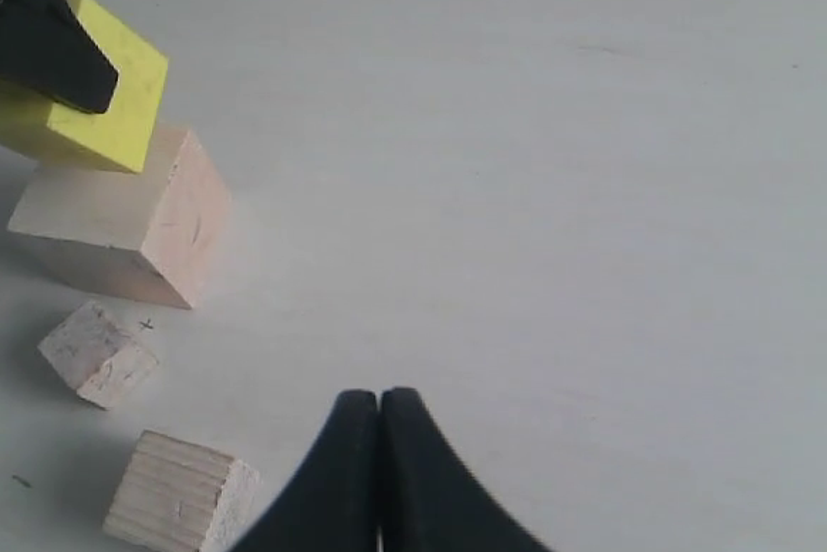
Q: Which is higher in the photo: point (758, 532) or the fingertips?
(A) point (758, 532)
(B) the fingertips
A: B
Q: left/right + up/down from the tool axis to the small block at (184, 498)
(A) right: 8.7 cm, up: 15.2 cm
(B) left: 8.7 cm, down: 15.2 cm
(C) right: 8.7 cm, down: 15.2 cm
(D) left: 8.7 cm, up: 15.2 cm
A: B
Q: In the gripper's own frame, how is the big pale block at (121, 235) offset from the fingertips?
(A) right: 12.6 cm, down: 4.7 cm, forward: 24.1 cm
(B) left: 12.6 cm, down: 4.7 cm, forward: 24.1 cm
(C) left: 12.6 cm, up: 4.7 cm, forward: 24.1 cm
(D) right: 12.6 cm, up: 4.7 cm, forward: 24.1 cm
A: B
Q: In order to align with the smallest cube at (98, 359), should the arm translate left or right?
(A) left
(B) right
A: A
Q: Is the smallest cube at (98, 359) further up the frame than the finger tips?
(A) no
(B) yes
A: B
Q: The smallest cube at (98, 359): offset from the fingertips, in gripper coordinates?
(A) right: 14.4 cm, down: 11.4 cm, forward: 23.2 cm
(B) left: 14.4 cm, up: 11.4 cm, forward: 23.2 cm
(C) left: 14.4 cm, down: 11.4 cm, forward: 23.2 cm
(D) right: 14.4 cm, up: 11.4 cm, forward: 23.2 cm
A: C
